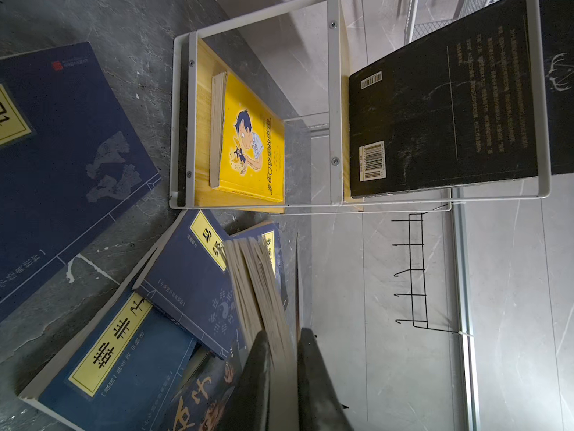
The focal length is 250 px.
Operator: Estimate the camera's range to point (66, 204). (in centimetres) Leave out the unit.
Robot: 19.4
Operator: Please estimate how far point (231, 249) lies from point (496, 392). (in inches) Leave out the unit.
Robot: 39.5
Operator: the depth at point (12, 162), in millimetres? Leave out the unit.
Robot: 163
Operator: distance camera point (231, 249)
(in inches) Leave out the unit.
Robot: 5.4
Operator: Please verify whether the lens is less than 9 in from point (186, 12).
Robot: No
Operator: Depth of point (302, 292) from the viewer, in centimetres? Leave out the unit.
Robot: 80.6
